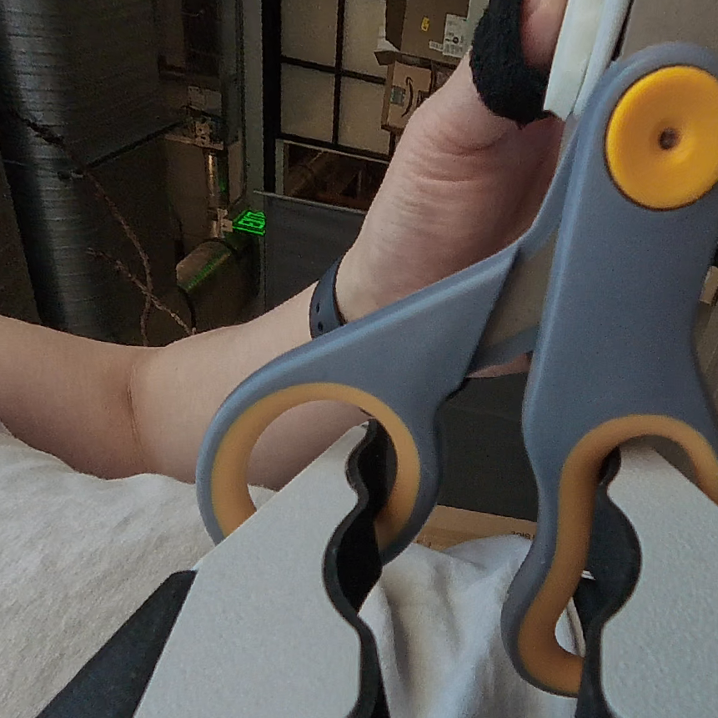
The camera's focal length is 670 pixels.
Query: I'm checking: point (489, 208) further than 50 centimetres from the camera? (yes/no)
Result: no
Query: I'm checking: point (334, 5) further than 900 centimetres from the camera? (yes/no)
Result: no
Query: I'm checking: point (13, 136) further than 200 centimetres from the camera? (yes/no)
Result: yes
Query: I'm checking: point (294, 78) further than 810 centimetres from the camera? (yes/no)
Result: no
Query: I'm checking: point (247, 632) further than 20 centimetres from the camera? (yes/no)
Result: no
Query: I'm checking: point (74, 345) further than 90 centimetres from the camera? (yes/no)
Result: no
